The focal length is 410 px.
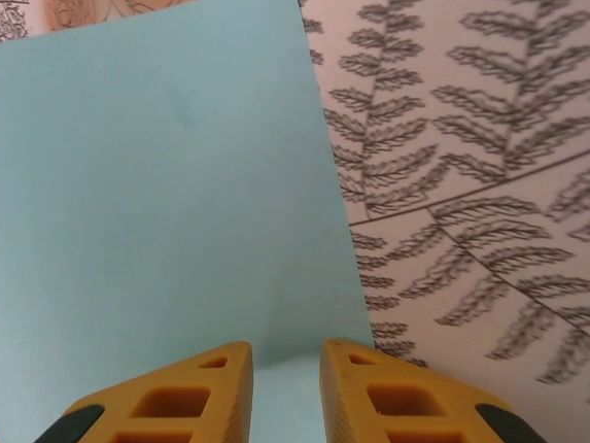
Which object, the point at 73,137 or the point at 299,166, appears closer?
the point at 299,166

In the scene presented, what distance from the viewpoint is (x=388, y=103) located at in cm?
6.9

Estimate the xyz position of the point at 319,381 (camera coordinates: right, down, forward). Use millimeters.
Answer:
(6, 38, 98)

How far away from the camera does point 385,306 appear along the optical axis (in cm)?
8.1

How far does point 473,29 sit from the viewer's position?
0.191 ft

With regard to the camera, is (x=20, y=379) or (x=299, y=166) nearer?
(x=299, y=166)

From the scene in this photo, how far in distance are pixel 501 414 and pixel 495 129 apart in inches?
1.70

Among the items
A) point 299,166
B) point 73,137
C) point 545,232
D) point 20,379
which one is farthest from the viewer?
point 20,379

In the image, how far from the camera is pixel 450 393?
0.068m

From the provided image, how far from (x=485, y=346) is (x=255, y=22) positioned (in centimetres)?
7.3

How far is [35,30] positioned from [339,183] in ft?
0.381

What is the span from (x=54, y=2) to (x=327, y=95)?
9.6 centimetres

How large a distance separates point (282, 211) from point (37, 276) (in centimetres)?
9.6

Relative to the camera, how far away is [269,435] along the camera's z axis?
0.349 ft

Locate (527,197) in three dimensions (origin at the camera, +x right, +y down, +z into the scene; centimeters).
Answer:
(3.5, -0.4, 6.1)

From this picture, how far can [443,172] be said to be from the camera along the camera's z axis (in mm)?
67

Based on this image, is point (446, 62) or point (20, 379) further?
point (20, 379)

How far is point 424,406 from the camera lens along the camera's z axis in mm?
72

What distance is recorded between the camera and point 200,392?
7.2 centimetres

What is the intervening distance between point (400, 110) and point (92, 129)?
3.18 inches

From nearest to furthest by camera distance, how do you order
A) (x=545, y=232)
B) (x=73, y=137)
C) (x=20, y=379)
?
(x=545, y=232) < (x=73, y=137) < (x=20, y=379)

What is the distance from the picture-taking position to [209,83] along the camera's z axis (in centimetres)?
8.5

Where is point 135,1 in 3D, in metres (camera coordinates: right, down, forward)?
(-0.039, -0.053, 0.096)
